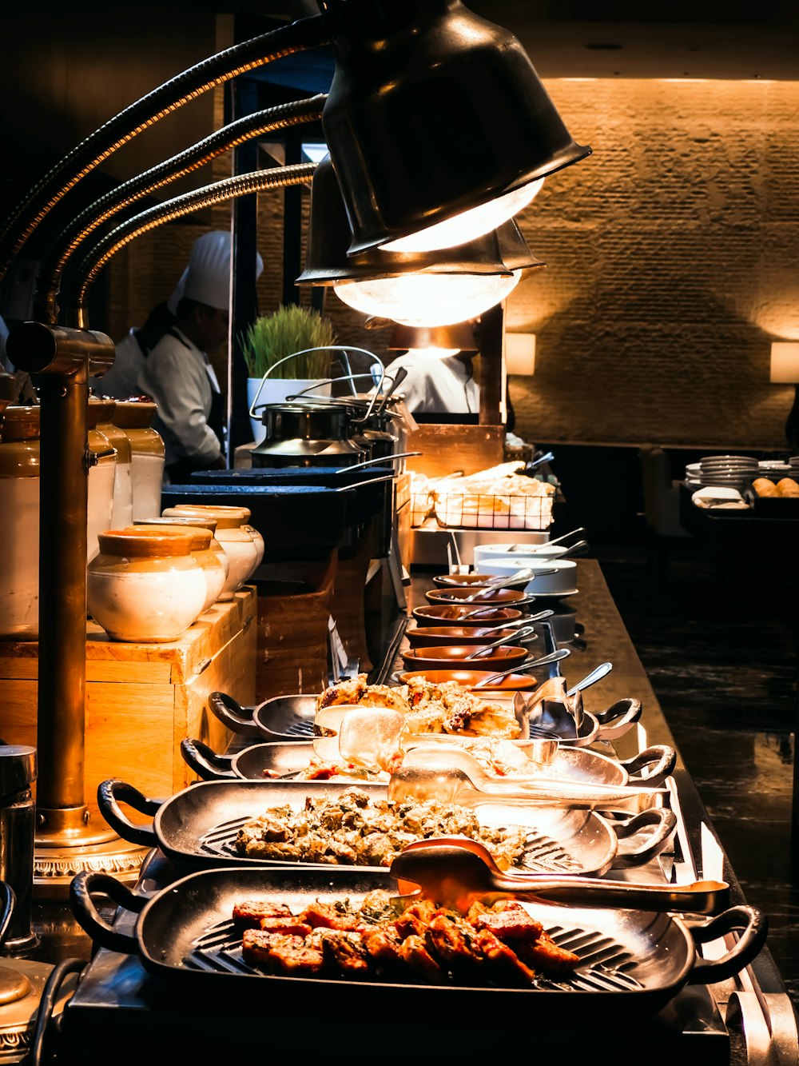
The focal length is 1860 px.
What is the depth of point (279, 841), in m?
1.46
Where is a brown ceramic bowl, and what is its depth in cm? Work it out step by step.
Location: (473, 679)
Edge pixels: (401, 674), (537, 684)
Size in pixels = sqrt((537 - 401)^2 + (684 - 674)^2) = 136 px
Real size: about 15.6 cm
Distance from the camera = focal length * real size / size in pixels = 1860 * 15.6 / 136 = 213.4 cm
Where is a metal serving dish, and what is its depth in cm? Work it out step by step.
Location: (230, 983)
Edge pixels: (81, 924), (741, 967)
Size in pixels = sqrt((741 - 81)^2 + (967 - 924)^2) = 661 px
Real size: about 45.5 cm
Distance from the camera = focal length * real size / size in pixels = 1860 * 45.5 / 661 = 128.0 cm
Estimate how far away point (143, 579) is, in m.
1.73
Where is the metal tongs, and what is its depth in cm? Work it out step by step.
Location: (487, 879)
Edge pixels: (391, 866), (727, 904)
Size in pixels = sqrt((727 - 391)^2 + (904 - 866)^2) = 338 px
Real size: about 24.3 cm
Distance from the camera = focal length * real size / size in pixels = 1860 * 24.3 / 338 = 133.7 cm
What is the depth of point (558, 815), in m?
1.56
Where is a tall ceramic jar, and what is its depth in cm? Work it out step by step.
Location: (99, 482)
Edge pixels: (91, 560), (99, 405)
Size in pixels = sqrt((99 - 91)^2 + (560 - 405)^2) = 155 px
Real size: about 15.5 cm
Distance from the camera = focal length * real size / size in pixels = 1860 * 15.5 / 155 = 186.0 cm
